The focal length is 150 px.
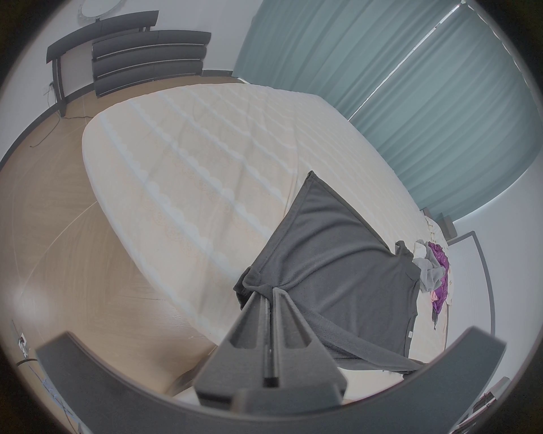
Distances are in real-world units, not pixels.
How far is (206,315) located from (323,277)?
0.602ft

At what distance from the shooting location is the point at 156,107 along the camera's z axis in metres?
0.227

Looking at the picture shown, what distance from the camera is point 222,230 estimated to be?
0.196 meters

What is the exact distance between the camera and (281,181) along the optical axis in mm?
287

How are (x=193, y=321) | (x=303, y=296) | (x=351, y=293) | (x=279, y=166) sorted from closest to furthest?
(x=193, y=321) < (x=303, y=296) < (x=351, y=293) < (x=279, y=166)

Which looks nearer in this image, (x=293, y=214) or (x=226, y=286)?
(x=226, y=286)

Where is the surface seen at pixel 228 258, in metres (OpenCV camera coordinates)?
(-0.056, 0.054, 0.184)

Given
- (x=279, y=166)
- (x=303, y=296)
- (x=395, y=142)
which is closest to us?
(x=303, y=296)

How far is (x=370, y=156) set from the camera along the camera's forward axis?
72.6 cm

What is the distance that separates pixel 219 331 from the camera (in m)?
0.149

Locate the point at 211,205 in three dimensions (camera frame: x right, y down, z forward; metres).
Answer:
(-0.086, -0.016, 0.202)

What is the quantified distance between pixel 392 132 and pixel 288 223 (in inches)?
62.62

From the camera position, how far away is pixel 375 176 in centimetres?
60.1

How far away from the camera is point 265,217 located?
0.236 meters

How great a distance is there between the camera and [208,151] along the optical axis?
24.2 centimetres

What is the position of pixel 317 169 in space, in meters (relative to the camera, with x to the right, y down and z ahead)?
(0.123, -0.125, 0.368)

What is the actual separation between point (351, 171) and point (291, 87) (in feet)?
4.962

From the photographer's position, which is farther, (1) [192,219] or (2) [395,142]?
(2) [395,142]

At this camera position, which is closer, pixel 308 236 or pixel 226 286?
pixel 226 286

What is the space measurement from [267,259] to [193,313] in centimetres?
12.0

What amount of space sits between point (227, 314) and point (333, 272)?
0.612 feet

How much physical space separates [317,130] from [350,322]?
0.613m

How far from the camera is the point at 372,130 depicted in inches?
44.17
